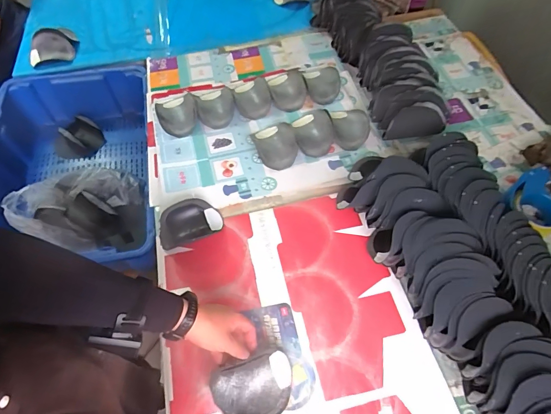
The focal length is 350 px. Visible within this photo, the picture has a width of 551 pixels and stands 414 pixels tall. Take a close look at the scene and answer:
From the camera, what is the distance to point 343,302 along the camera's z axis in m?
0.680

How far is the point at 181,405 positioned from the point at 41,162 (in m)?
0.901

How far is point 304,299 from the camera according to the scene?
0.684 metres

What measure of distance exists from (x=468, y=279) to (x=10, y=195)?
1.043m

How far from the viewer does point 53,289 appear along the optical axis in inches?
15.93

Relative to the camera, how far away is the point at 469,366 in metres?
0.599

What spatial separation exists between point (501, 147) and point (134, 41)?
1189 millimetres

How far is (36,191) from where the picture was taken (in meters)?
0.877

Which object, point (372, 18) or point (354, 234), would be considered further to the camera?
point (372, 18)

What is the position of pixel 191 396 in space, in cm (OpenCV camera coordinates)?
(-14.4, 32.2, 58.8)

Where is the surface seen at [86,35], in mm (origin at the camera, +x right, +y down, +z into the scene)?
(-677, -615, 1204)

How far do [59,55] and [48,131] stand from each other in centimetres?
25.7

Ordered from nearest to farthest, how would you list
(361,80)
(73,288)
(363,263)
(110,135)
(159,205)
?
(73,288) → (363,263) → (159,205) → (361,80) → (110,135)

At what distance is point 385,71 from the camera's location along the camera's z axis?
0.926 meters

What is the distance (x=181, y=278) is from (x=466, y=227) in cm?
55.9

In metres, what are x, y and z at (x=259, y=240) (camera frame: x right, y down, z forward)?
(-0.035, 0.073, 0.744)

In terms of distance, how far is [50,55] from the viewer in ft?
3.627

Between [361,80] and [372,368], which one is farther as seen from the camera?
[361,80]

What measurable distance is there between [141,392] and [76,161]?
2.533 ft

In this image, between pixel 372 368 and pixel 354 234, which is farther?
pixel 354 234

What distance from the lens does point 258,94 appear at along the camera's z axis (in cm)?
97.2

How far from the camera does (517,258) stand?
63.8cm

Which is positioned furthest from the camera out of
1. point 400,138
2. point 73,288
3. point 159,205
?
point 400,138
